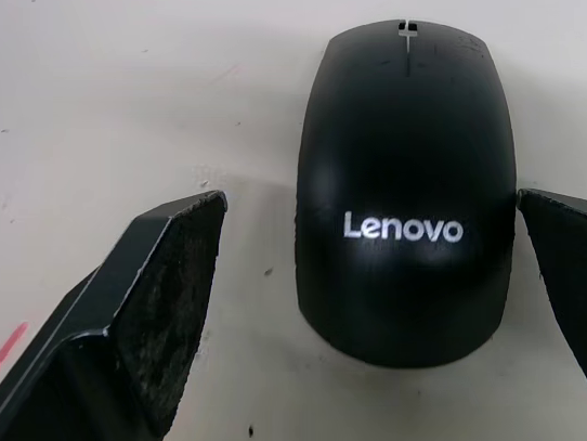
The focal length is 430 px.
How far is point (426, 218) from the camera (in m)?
0.09
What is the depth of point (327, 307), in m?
0.10
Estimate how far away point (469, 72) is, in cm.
12.1
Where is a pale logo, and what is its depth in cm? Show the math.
Pixel: (372, 229)
Edges: (345, 224), (463, 230)
Size in pixels = √((463 - 345)² + (230 - 224)²) = 118 px
True size ≈ 2.5 cm
Distance from the camera = focal length × true size / size in pixels = 430 × 2.5 / 118 = 9.1 cm
